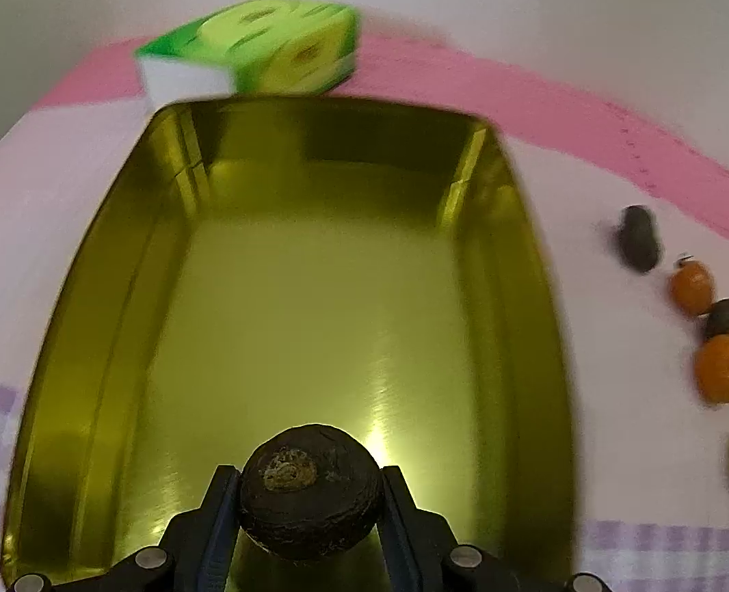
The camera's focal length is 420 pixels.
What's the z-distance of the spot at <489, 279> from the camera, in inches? roughly 8.1 inches
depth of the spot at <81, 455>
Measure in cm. roughly 12.8 centimeters
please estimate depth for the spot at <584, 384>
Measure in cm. roughly 18.1 centimeters
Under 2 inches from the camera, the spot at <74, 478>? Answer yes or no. no
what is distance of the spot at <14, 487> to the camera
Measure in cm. roughly 8.6 centimeters
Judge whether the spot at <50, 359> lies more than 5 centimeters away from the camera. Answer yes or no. yes
